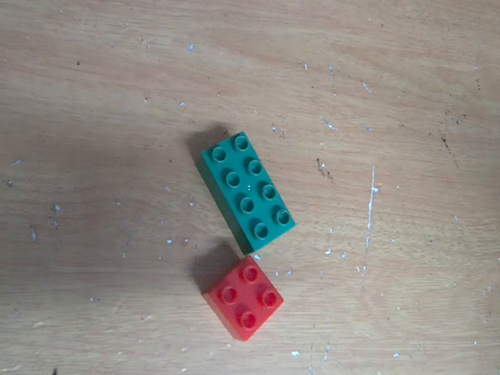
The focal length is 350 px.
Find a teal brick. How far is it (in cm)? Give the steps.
Pixel: (247, 197)
Endpoints: (218, 144), (271, 241)
Span in pixels = sqrt((271 - 218)**2 + (241 - 144)**2) = 111 px
True span ~ 6.3 cm
Depth = focal length * true span / span in pixels = 350 * 6.3 / 111 = 19.9 cm
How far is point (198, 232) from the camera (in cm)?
21.7
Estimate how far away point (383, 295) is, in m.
0.24
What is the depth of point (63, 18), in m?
0.23
